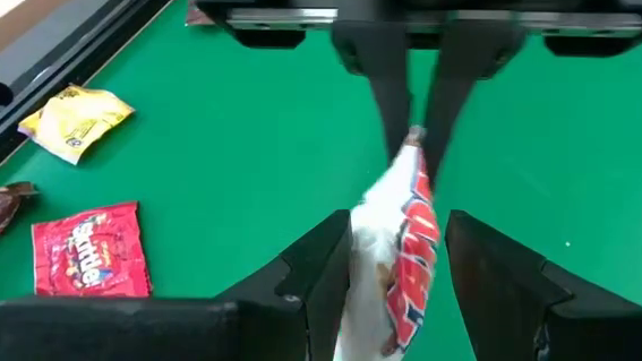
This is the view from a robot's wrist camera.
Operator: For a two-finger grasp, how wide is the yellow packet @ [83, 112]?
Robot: Somewhere near 7 cm.
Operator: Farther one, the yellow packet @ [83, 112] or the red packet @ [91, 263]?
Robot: the yellow packet
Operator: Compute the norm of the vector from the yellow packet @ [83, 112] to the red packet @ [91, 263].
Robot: It comes to 15 cm.
